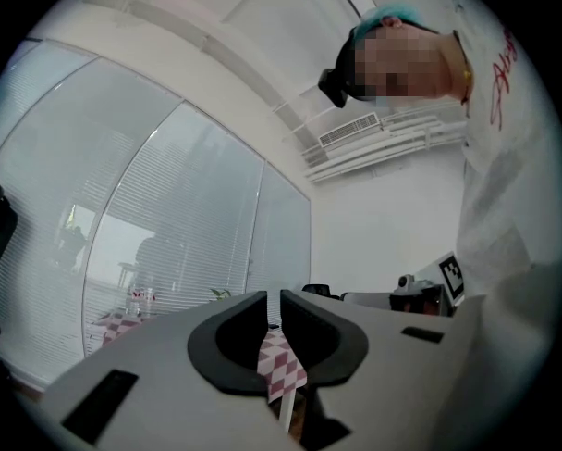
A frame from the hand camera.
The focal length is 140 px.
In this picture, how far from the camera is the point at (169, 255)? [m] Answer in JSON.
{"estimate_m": 0.7}

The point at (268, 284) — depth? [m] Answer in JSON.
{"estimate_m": 1.3}

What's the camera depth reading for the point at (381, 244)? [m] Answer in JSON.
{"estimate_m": 1.6}

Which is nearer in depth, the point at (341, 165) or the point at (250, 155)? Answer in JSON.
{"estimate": "point at (250, 155)"}

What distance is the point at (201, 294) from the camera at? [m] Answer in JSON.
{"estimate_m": 0.8}

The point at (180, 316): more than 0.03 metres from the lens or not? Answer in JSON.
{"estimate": true}

